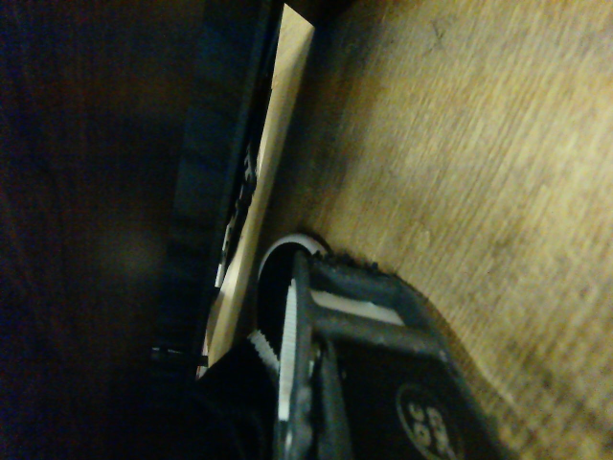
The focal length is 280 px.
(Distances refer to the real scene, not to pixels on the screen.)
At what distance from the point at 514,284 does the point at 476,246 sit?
1.1cm

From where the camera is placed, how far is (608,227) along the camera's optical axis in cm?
4.2

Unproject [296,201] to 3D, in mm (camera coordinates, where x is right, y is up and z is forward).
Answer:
(4, 3, 204)

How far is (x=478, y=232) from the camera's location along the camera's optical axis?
0.063 metres

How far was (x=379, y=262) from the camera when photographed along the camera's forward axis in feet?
0.309

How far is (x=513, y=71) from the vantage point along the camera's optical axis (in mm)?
63

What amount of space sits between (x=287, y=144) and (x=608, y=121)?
23.5 cm

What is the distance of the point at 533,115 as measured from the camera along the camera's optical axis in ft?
0.185

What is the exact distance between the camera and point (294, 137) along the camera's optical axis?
0.827 ft

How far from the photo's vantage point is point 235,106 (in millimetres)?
441

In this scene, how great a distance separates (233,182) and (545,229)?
0.452 metres

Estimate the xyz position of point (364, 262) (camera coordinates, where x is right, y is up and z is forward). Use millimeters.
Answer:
(27, -21, 103)

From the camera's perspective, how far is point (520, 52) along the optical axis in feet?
0.205

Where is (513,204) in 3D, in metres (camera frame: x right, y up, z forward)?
(0.046, 0.000, 0.057)

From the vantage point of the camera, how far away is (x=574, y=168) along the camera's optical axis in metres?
0.048

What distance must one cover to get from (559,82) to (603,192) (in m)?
0.024
